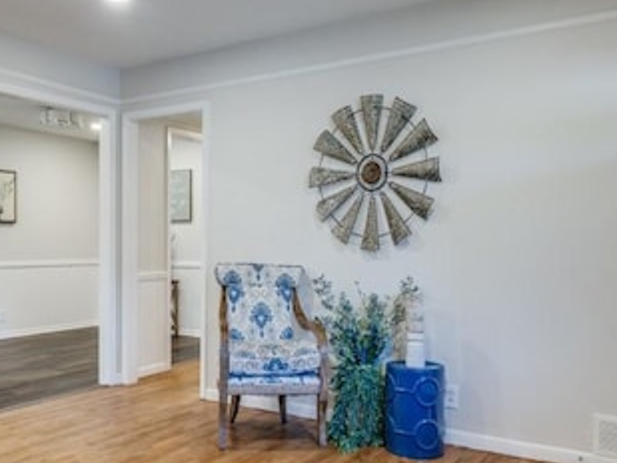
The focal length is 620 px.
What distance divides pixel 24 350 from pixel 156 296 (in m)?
1.99

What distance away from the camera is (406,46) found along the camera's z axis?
3.83m

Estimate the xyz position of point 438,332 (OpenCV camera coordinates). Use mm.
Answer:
(710, 582, 3667)

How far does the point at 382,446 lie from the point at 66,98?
3.23 meters

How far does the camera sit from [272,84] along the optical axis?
4249 mm

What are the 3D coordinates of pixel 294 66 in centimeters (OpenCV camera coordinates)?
(-12, -110, 417)

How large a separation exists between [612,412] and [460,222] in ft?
3.92

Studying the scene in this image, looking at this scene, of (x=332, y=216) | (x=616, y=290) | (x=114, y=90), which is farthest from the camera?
(x=114, y=90)

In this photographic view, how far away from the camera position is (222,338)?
352 centimetres

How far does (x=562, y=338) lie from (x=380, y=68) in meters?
1.84

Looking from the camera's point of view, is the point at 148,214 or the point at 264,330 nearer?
the point at 264,330

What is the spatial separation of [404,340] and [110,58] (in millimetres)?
2948

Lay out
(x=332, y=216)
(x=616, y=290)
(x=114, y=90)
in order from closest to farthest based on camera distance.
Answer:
(x=616, y=290) → (x=332, y=216) → (x=114, y=90)

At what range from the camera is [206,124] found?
444 centimetres

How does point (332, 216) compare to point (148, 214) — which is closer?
point (332, 216)

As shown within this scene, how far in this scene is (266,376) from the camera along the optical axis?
347 centimetres

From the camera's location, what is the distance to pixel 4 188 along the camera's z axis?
6.75 meters

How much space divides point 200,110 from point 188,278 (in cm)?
326

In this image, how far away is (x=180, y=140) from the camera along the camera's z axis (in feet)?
24.9

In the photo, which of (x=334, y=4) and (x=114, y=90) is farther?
(x=114, y=90)

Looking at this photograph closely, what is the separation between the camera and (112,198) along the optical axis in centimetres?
475

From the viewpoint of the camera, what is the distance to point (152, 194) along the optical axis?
5126 mm

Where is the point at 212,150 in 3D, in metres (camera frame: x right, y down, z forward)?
(-0.72, -0.58, 4.43)
